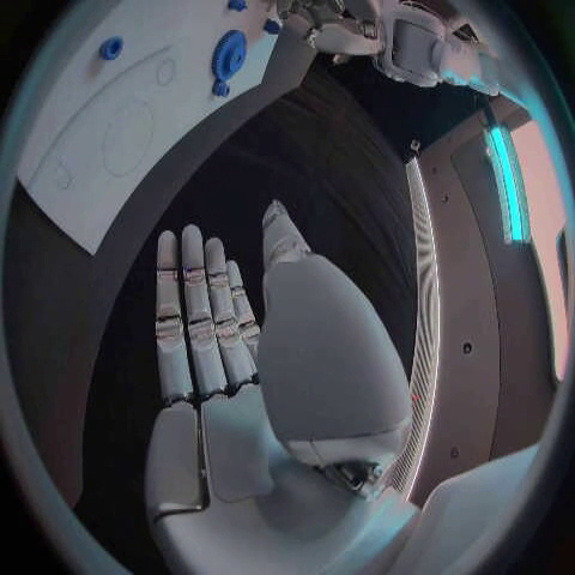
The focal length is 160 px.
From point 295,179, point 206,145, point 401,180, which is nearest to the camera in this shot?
point 206,145

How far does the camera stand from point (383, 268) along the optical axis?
39.69 inches

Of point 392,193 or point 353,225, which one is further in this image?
point 392,193

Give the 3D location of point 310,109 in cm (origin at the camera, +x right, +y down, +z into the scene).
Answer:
(24.3, -124.3, 107.3)

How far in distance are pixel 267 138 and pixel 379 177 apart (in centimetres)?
116.9

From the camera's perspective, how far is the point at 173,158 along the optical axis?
174 millimetres

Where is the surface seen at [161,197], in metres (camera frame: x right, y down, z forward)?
(-0.194, -0.116, 0.199)

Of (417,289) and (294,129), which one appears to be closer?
(294,129)

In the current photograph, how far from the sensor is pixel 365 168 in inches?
47.84

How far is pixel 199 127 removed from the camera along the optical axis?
0.609ft

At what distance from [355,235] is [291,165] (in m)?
0.512

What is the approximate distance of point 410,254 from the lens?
4.136 ft

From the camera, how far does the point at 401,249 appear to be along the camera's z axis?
1.195 meters

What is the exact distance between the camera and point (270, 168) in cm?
76.1

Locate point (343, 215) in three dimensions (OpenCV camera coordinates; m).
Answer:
(0.373, -0.360, 0.925)

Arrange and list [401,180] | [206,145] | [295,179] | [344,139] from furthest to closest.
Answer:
[401,180] > [344,139] > [295,179] > [206,145]

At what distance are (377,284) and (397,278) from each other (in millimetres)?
292

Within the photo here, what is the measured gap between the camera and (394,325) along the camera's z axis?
940mm

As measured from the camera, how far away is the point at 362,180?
112.9 centimetres

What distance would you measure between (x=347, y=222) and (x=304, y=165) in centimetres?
38.5

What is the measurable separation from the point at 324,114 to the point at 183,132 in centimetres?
157.9

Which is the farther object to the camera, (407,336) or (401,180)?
(401,180)

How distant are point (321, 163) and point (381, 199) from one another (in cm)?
68.0
